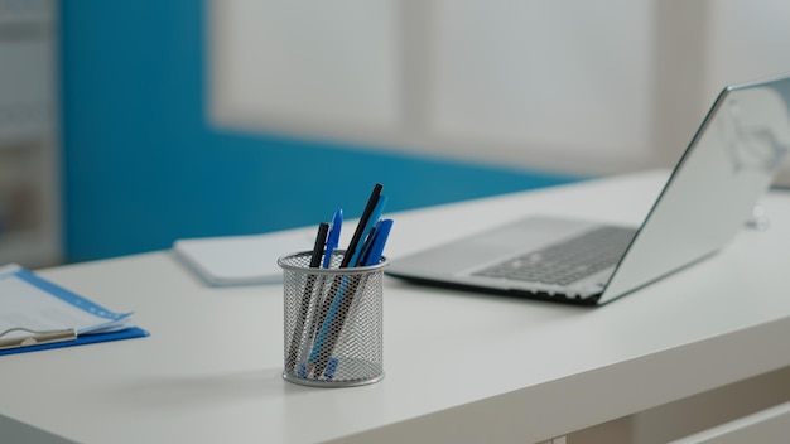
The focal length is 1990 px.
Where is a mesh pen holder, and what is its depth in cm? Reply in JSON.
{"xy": [332, 322], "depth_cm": 154.9}
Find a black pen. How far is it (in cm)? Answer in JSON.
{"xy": [341, 284], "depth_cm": 155.3}
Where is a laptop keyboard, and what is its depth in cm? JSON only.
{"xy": [567, 257], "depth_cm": 197.7}
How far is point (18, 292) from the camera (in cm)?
182.1
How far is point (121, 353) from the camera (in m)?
1.66
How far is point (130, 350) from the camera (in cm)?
166.8
